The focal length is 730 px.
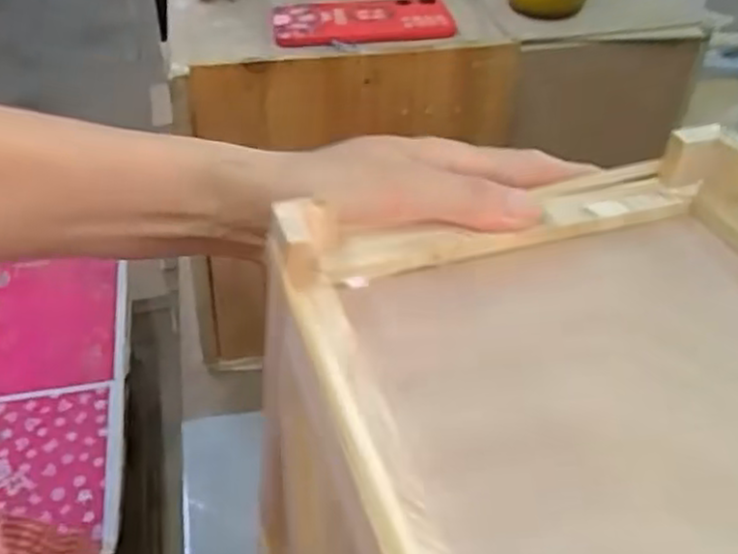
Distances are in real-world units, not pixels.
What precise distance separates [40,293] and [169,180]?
3.448 ft

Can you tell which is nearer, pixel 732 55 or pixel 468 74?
pixel 468 74

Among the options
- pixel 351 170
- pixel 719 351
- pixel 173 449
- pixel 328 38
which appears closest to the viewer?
pixel 719 351

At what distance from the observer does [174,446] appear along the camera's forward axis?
142.1cm

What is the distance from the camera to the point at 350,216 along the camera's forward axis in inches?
12.21

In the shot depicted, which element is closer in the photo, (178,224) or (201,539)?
(178,224)

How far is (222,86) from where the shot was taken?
61.0 cm

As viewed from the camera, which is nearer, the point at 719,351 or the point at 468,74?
the point at 719,351

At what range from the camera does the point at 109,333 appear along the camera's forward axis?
1.177 metres

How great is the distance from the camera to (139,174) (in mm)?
321

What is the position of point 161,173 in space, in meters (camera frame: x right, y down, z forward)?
(-0.095, -0.047, 0.323)

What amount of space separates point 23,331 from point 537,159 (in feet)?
3.636

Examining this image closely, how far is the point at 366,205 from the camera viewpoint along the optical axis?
31.3 cm

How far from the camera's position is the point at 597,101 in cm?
69.7

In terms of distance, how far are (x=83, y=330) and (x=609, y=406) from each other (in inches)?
42.38

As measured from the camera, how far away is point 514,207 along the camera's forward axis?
0.321 metres

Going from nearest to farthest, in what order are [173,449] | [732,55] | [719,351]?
[719,351] < [732,55] < [173,449]

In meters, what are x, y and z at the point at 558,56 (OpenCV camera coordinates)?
(0.168, -0.198, 0.663)

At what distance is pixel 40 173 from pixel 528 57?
0.474 metres

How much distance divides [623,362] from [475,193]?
88 mm

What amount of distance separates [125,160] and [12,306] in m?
1.065

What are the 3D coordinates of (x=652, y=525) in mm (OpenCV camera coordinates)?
(83, 72, 239)

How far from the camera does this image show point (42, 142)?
31.8 centimetres
